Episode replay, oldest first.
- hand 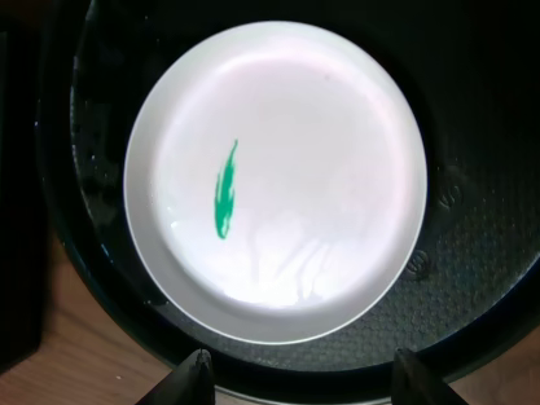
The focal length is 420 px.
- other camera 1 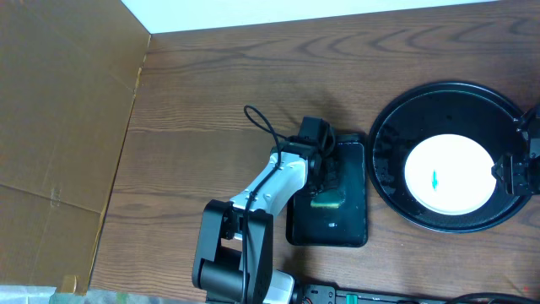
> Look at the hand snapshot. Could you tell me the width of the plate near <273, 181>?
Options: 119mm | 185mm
185mm
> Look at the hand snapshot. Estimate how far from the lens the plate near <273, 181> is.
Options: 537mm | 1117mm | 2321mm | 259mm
259mm
